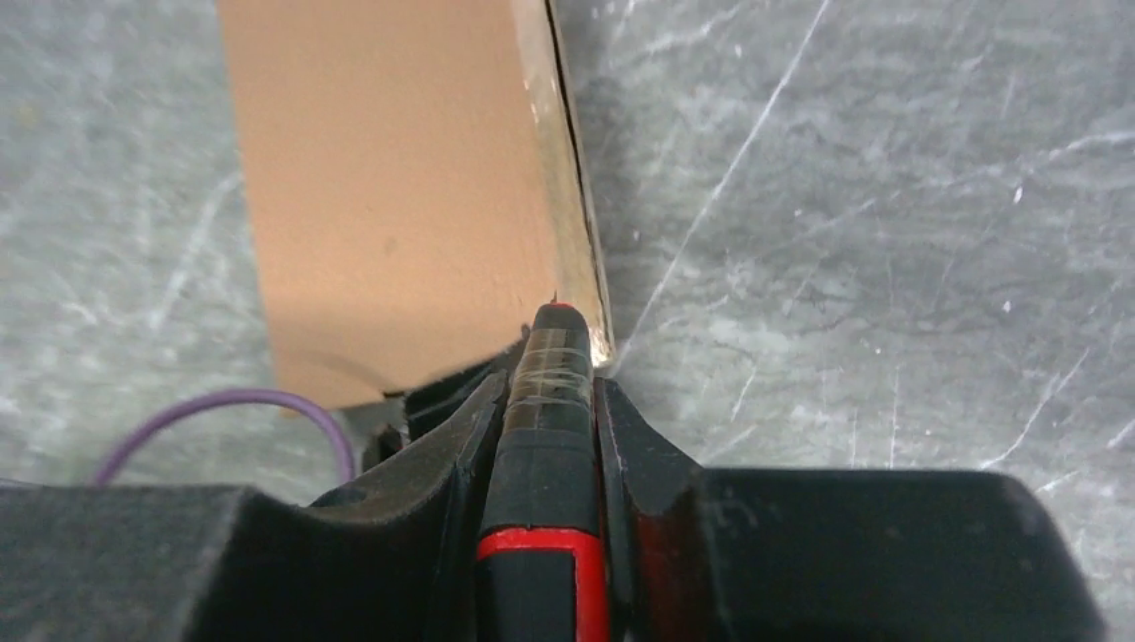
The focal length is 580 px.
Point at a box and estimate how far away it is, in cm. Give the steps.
Location: (415, 179)
Endpoints: (249, 208), (582, 159)
Span in pixels = sqrt((582 - 249)**2 + (208 - 159)**2) = 337 px
Real span ~ 18.5 cm
Distance = focal length * real span / span in pixels = 580 * 18.5 / 337 = 31.8 cm
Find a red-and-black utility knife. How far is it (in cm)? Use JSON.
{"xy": [541, 571], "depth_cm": 7.7}
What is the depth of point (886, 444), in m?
0.346
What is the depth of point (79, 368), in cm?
39.3
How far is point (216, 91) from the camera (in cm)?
38.8
